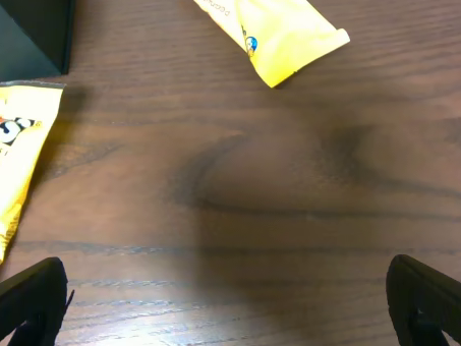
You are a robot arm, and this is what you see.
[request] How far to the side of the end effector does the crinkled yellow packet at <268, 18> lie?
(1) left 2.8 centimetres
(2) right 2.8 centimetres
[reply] (2)
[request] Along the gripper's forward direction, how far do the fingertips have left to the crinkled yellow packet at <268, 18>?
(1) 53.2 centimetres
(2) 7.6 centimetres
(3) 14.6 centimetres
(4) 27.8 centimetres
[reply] (3)
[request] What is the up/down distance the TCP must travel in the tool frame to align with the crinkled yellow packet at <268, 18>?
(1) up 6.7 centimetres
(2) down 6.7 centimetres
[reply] (1)
